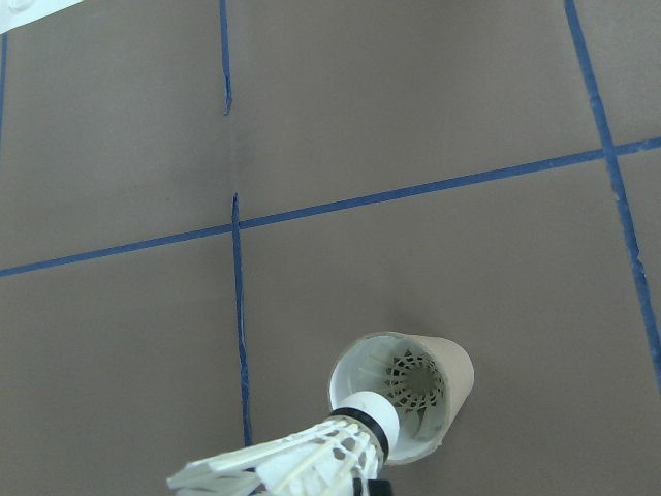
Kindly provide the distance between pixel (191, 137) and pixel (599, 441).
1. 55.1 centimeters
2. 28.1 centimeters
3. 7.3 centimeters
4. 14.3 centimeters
1

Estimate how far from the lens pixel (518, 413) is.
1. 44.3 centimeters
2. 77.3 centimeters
1

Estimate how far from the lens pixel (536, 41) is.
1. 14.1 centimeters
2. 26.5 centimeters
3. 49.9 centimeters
3

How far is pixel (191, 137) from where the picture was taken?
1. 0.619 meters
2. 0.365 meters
1

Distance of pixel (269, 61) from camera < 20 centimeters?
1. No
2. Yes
1

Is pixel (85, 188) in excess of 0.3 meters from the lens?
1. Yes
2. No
1

